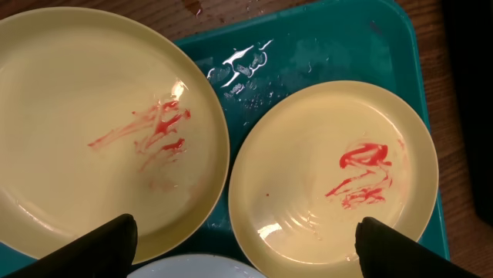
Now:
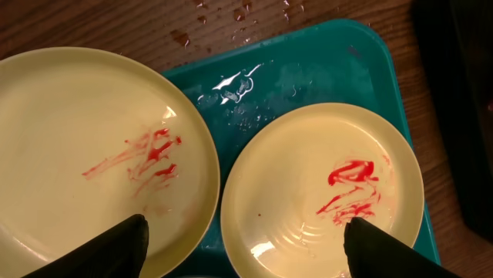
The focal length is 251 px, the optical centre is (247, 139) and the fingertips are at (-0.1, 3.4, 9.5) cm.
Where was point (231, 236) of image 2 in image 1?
[238, 215]
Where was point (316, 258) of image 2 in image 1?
[322, 240]
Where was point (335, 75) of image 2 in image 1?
[353, 52]
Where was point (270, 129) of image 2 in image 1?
[283, 106]
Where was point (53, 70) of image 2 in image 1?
[58, 33]
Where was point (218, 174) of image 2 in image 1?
[228, 150]
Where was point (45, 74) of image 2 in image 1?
[50, 37]
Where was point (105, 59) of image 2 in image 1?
[113, 22]
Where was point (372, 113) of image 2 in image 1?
[390, 94]
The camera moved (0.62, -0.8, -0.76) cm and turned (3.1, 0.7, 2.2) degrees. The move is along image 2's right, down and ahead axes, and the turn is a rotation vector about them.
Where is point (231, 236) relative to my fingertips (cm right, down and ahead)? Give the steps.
In image 1: (238, 215)
Lens distortion: small
Corrected for the turn = (238, 215) rotated by (-3.1, -0.7, -2.2) degrees = (238, 230)
Parallax in x = 238 − 231 = 7 px, too small to triangulate
Estimated depth ≈ 21.4 cm
Right of the camera = (x − centre x) × depth ÷ focal length = (231 − 247) × 21.4 ÷ 251 = -1.4 cm
Down from the camera = (y − centre y) × depth ÷ focal length = (236 − 139) × 21.4 ÷ 251 = 8.3 cm
From the fingertips = (right, down, depth) − fingertips = (-1.4, 8.3, 21.4) − (-0.1, 3.4, 9.5) = (-1.3, 4.9, 11.9) cm
Between the fingers? no
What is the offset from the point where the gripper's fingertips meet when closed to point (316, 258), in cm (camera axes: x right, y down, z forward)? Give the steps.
In image 1: (322, 240)
Lens distortion: small
Corrected for the turn = (322, 240) rotated by (-3.1, -0.7, -2.2) degrees = (325, 253)
Parallax in x = 325 − 316 = 9 px, too small to triangulate
Estimated depth ≈ 23.9 cm
Right of the camera = (x − centre x) × depth ÷ focal length = (316 − 247) × 23.9 ÷ 251 = 6.6 cm
Down from the camera = (y − centre y) × depth ÷ focal length = (258 − 139) × 23.9 ÷ 251 = 11.3 cm
From the fingertips = (right, down, depth) − fingertips = (6.6, 11.3, 23.9) − (-0.1, 3.4, 9.5) = (6.7, 7.9, 14.4) cm
Between the fingers? no
